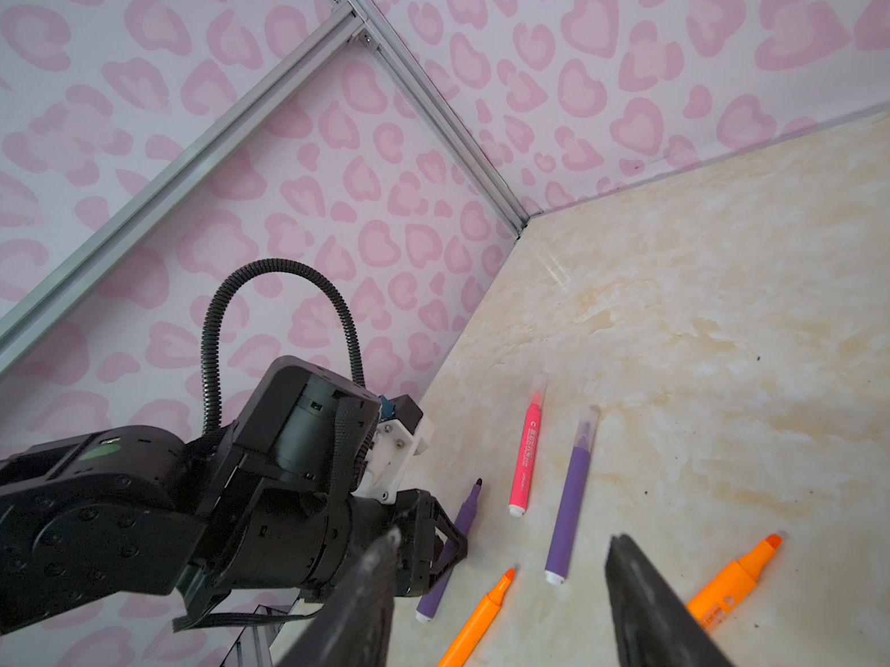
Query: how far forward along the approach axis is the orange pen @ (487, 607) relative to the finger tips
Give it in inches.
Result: Approx. 4.6 inches.
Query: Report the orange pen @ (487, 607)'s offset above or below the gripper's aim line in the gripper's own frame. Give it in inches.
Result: 8.8 inches down.
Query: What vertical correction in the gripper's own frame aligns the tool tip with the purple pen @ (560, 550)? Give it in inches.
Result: 6.9 inches down.
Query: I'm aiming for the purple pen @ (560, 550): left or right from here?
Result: Right.
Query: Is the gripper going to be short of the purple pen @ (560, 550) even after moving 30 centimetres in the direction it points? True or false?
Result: False.
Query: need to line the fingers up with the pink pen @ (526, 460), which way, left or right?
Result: Right.
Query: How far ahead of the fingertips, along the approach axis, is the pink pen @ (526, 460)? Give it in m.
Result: Approx. 0.213 metres.
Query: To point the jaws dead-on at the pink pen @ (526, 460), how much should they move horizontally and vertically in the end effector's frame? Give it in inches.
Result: 1.2 inches right / 6.7 inches down.
